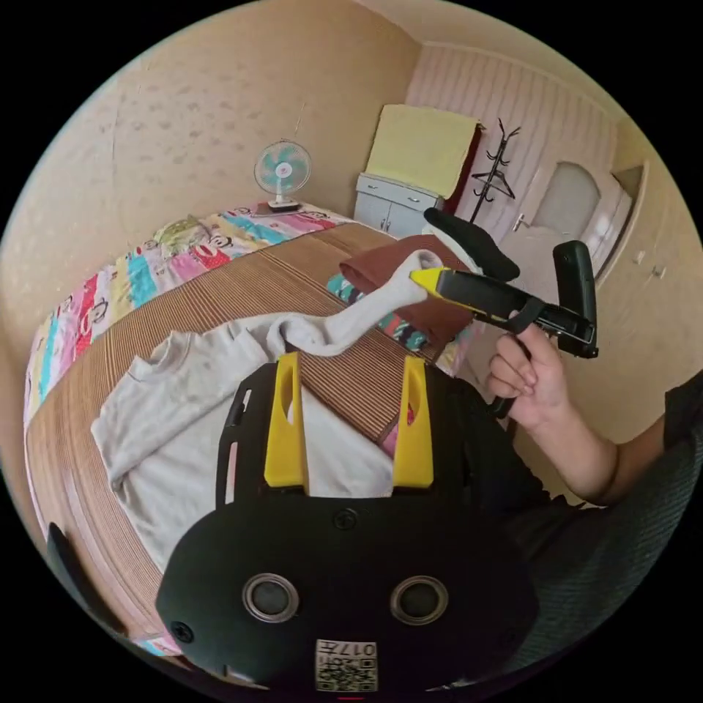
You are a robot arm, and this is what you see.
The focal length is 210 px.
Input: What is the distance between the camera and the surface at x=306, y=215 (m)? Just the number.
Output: 1.139
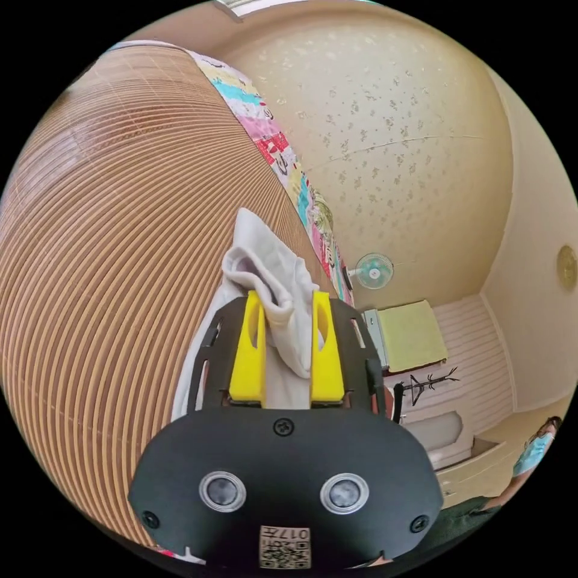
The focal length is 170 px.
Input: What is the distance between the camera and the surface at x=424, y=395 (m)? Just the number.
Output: 1.832
